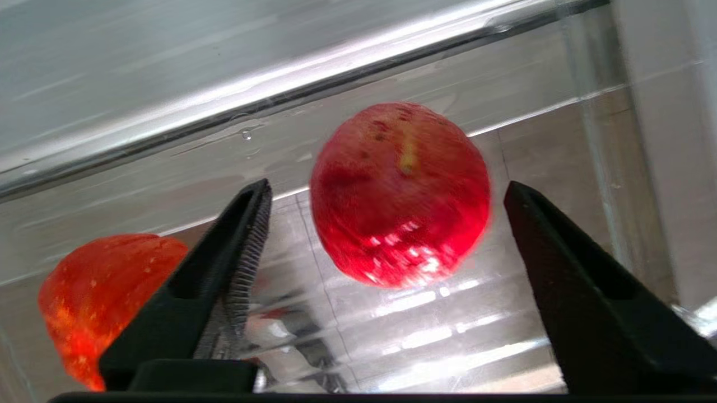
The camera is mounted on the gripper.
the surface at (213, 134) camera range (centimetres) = 26.8
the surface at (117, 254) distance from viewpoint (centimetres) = 15.4
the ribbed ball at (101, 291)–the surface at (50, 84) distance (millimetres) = 144
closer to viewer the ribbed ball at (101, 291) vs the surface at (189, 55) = ribbed ball at (101, 291)
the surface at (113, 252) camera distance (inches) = 6.1
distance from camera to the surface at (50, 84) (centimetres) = 20.9
